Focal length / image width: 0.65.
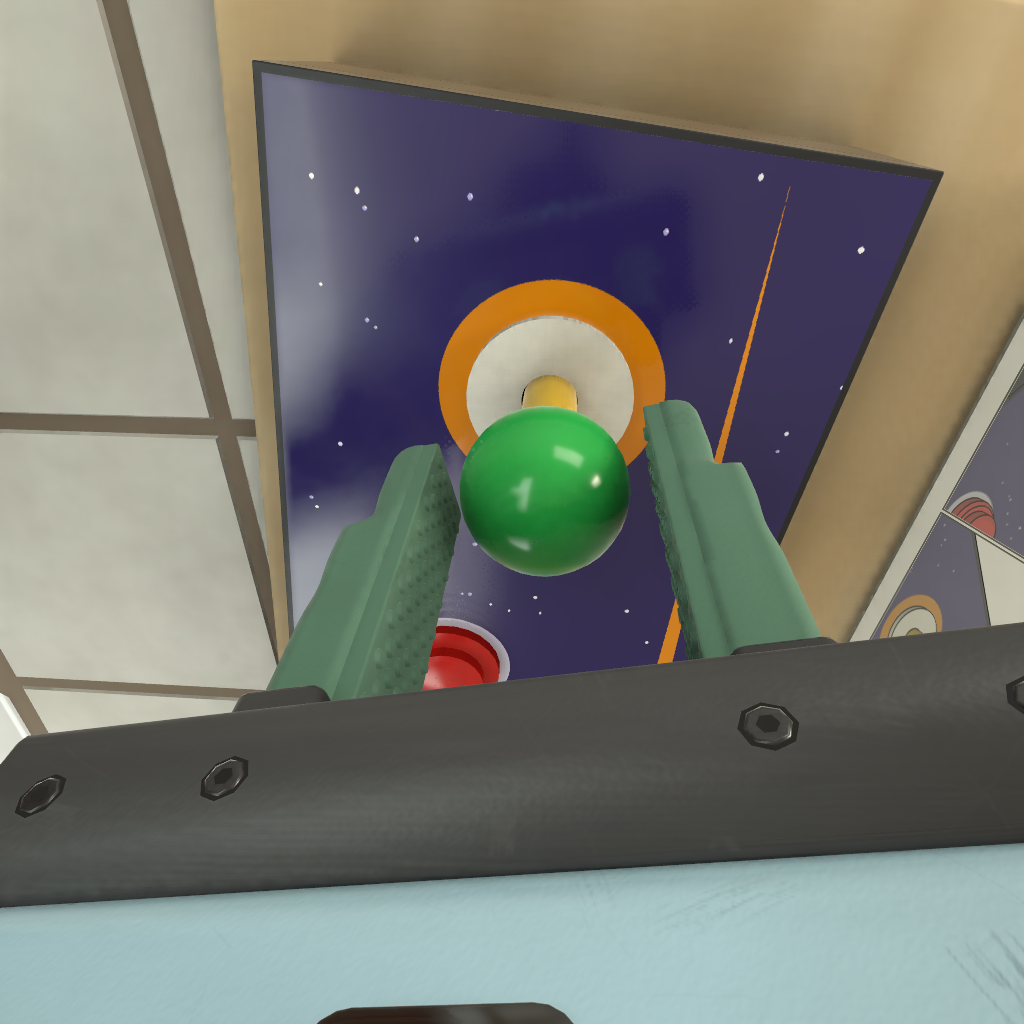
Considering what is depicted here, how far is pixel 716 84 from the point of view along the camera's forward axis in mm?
187

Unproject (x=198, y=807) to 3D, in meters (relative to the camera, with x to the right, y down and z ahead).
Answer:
(-0.029, 0.027, 0.063)

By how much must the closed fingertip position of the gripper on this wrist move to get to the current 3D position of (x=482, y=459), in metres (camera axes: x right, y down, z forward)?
(-0.013, 0.001, -0.023)

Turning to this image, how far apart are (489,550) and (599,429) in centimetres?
3.2

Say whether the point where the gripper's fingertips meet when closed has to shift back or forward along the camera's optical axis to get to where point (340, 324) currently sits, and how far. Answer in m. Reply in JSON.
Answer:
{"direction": "forward", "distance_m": 0.022}

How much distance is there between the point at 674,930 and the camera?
45 mm

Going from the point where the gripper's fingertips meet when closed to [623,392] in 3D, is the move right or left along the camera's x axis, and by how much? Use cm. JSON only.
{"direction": "right", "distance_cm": 2.1}

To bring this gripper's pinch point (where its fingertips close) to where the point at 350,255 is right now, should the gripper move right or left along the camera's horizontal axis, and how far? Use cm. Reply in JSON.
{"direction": "left", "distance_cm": 4.7}

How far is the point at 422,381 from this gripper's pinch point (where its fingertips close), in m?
0.05

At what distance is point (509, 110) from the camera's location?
146mm

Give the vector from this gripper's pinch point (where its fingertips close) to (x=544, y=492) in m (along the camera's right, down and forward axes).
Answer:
(-0.002, 0.007, -0.029)

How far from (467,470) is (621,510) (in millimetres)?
31

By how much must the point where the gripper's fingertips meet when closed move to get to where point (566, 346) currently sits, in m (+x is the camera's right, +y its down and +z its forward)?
(0.006, -0.031, 0.018)

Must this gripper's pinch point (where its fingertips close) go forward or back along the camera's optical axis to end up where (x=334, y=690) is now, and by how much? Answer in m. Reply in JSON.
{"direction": "back", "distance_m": 0.061}

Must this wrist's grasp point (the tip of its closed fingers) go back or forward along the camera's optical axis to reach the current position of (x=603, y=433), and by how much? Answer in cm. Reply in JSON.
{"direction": "back", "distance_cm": 2.0}

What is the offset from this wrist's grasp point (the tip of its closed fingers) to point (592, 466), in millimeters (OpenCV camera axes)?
(7, 3, -27)

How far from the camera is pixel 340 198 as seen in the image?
6.21 inches

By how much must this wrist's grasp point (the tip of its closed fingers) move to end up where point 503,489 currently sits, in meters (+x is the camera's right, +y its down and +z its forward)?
(-0.009, 0.007, -0.027)

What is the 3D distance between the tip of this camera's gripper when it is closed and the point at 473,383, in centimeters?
3.9

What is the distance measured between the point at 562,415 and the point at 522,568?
31mm
